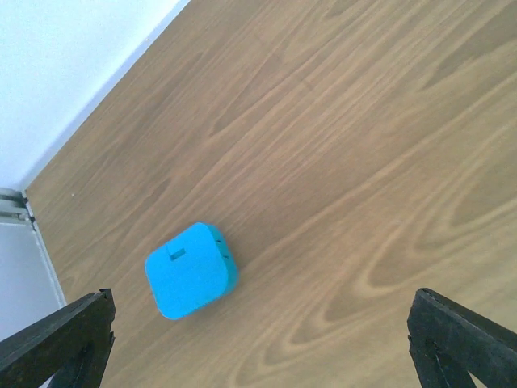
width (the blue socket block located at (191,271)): 6.7 centimetres
